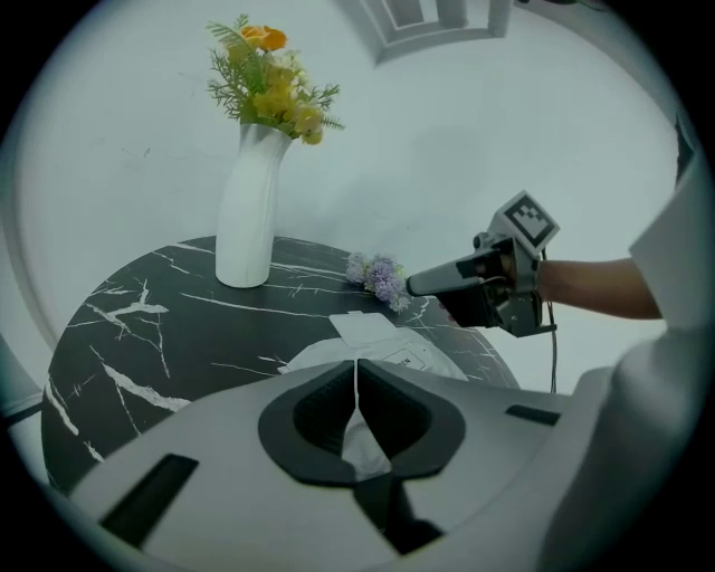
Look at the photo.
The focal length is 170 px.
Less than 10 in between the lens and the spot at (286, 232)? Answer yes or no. no
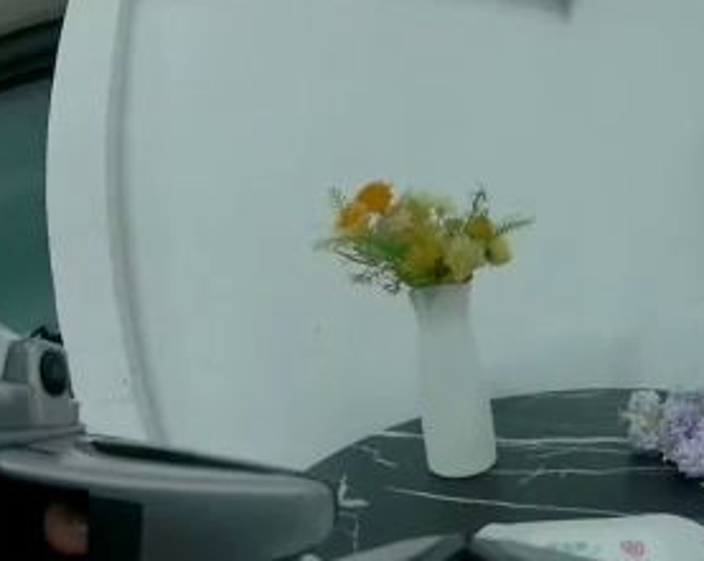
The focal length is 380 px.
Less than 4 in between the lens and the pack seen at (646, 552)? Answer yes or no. no
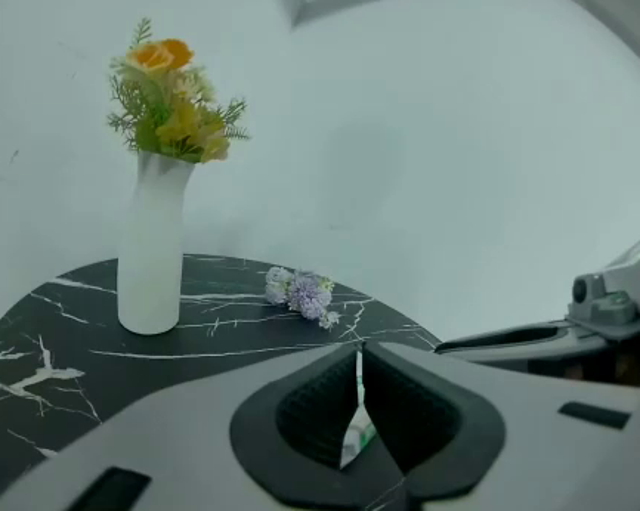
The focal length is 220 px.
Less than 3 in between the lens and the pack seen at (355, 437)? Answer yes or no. no
